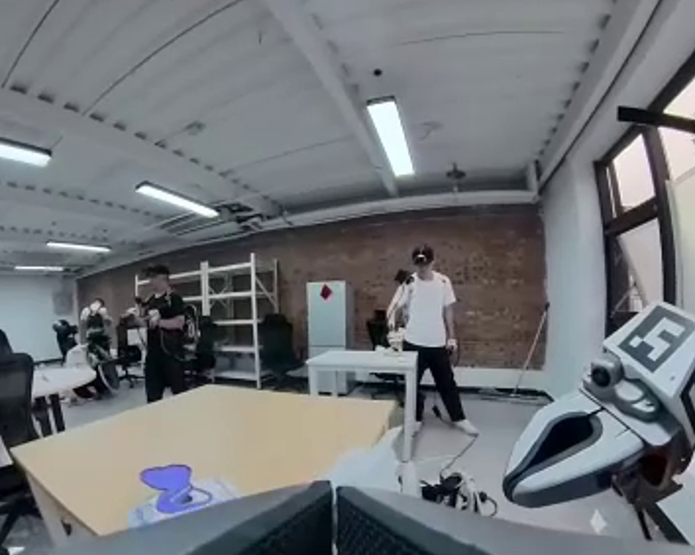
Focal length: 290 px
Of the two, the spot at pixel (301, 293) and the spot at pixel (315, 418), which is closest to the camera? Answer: The spot at pixel (315, 418).
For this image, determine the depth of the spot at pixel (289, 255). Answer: The depth is 4.96m.
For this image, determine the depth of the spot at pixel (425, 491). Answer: 1.21m, roughly.
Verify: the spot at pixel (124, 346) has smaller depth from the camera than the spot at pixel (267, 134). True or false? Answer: false
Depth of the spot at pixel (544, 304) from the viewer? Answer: The spot at pixel (544, 304) sits about 3.62m away.
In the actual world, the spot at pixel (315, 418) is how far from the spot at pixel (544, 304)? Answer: Just about 3.84m.
